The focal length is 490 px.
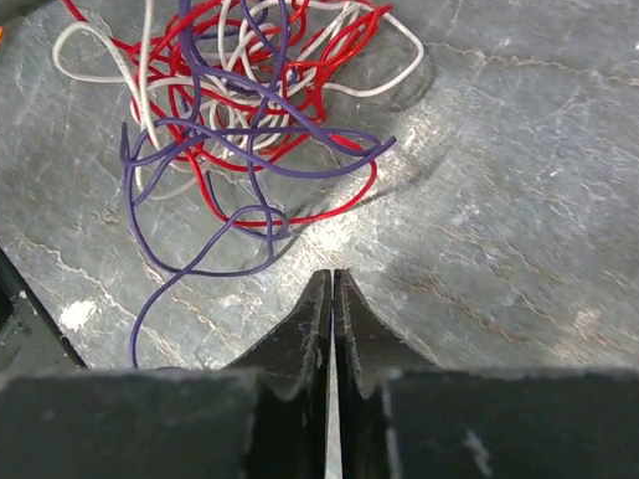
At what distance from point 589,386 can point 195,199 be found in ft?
0.63

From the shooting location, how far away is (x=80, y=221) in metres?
0.24

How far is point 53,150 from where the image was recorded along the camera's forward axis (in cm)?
24.1

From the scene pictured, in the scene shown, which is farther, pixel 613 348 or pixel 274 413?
pixel 613 348

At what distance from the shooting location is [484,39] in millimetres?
160

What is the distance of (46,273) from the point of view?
9.78 inches

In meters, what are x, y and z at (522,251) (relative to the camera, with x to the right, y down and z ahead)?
(0.068, 0.004, 0.160)

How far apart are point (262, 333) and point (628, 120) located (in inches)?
5.99

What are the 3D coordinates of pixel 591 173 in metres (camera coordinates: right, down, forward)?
(0.087, -0.021, 0.150)

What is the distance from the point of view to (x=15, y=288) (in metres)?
0.26

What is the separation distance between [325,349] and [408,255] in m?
0.09

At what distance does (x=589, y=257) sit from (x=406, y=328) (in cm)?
6.6

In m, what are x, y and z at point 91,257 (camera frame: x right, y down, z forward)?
(-0.109, 0.009, 0.236)

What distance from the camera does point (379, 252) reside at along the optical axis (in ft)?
0.59

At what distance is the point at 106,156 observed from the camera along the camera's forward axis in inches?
8.98

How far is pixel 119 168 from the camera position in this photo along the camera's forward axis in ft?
0.74

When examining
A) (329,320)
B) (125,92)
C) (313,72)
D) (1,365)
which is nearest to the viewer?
(329,320)

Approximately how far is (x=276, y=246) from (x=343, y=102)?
0.06 metres

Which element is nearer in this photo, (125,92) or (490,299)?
(490,299)

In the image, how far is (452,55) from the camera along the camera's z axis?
0.541 feet

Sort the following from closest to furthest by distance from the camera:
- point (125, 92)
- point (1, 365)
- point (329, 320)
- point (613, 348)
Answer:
point (329, 320) < point (613, 348) < point (125, 92) < point (1, 365)

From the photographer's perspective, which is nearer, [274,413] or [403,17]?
[274,413]
